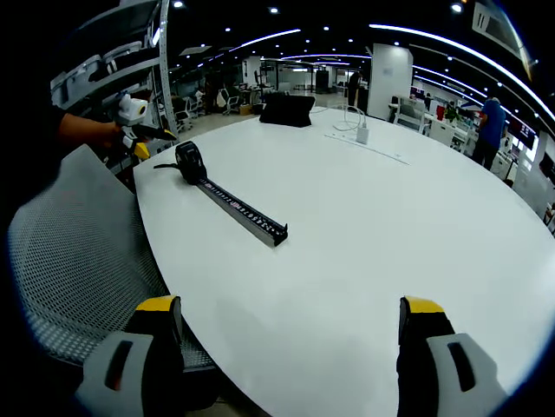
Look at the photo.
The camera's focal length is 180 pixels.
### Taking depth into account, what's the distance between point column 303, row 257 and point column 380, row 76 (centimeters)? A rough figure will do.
568 cm

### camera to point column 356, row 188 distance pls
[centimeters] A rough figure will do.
34 cm

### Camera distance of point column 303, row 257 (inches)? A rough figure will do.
9 in

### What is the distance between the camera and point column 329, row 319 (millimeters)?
163 mm

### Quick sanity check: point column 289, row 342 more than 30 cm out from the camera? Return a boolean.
false

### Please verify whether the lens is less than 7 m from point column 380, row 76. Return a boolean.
true

